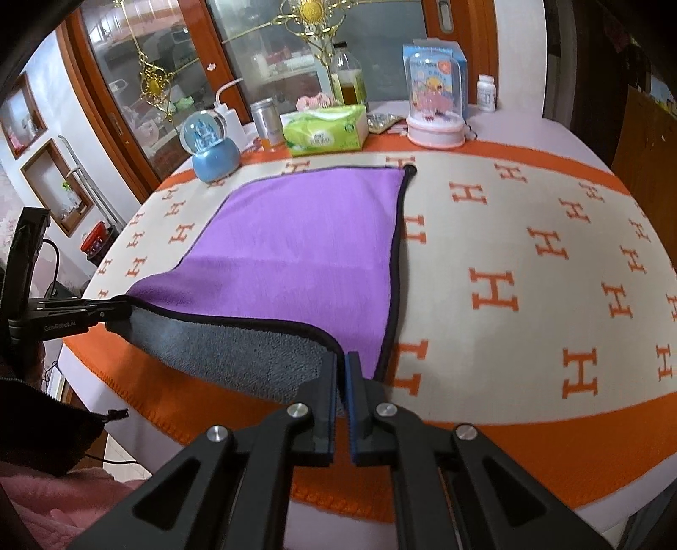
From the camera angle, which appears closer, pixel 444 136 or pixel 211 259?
pixel 211 259

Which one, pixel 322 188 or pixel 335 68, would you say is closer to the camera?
pixel 322 188

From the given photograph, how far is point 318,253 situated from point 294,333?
0.438 ft

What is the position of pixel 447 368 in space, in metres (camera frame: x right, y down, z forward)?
(0.082, 0.059, 0.178)

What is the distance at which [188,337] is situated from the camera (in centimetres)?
17.7

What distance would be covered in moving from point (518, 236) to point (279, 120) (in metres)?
0.467

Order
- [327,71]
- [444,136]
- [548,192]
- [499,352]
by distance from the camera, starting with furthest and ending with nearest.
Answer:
[327,71] > [444,136] > [548,192] > [499,352]

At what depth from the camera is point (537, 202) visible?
257 mm

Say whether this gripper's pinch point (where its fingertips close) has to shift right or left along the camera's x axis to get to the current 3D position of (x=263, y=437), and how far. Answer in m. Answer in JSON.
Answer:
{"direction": "left", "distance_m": 0.023}

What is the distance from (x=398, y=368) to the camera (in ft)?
0.614

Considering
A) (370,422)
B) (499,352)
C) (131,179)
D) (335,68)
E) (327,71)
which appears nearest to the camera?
(370,422)

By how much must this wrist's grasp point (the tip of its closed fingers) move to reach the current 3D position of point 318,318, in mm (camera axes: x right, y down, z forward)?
(-19, -13, 91)

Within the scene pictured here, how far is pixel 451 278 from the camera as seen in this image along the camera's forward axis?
22.2cm

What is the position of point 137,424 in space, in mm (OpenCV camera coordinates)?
(-221, 146, 189)

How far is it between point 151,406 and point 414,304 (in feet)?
0.934

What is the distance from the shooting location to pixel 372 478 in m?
0.143

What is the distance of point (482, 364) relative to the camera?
6.80 inches

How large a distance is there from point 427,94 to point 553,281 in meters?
0.330

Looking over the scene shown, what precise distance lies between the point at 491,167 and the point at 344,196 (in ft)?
0.776

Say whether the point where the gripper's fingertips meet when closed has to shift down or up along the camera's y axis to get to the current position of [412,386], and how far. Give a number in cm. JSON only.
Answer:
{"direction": "down", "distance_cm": 3.4}

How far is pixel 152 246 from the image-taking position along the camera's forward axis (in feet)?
1.223

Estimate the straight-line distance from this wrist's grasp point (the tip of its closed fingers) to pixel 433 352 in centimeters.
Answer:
9.4

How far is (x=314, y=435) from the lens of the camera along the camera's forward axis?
6.9 cm

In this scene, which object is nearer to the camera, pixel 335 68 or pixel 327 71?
pixel 335 68

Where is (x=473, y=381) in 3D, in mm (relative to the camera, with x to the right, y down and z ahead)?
(101, 68, 167)

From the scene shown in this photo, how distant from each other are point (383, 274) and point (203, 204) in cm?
35.9

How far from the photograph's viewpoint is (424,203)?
287 millimetres
